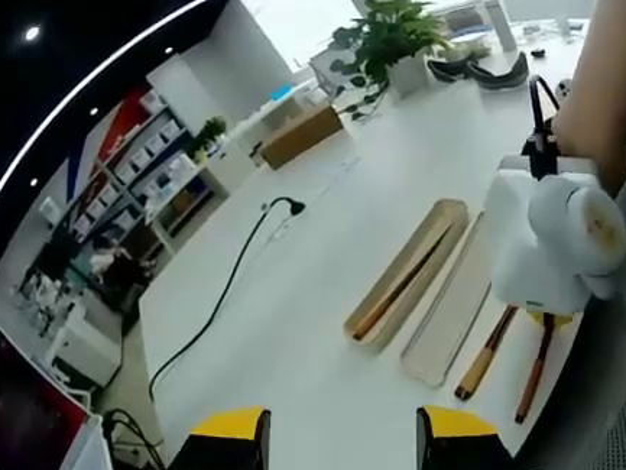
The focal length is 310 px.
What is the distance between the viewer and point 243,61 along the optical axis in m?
4.766

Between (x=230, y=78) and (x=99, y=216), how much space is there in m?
3.537

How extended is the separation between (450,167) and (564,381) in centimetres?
41.4

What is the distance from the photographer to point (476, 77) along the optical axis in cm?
68.2

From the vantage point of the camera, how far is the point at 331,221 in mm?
598

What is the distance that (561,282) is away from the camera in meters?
0.107

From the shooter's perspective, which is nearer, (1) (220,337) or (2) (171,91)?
(1) (220,337)

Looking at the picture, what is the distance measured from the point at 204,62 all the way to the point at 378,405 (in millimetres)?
6287

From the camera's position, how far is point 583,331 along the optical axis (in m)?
0.189

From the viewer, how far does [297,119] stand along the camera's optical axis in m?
1.120

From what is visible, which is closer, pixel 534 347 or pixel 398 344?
pixel 534 347

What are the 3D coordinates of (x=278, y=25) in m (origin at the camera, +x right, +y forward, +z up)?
(-0.648, 3.871, 3.214)

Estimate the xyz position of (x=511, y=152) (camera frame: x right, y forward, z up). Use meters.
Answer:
(0.332, 0.433, 0.153)

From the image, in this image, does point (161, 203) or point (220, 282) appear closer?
point (220, 282)

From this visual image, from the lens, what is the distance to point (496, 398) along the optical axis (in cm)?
20.6

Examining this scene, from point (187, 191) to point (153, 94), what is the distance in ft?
7.104

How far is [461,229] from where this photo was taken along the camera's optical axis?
37.9cm

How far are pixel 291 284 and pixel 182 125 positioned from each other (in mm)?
5648

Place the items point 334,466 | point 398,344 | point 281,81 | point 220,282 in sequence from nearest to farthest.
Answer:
point 334,466
point 398,344
point 220,282
point 281,81

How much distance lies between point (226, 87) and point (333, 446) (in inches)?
242.03

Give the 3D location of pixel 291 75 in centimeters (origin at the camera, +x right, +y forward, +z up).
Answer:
(-42.1, 445.7, 255.9)

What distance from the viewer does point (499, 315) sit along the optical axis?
0.261 metres

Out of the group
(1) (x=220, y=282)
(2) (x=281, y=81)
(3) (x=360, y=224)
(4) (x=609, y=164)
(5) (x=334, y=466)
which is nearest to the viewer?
(4) (x=609, y=164)
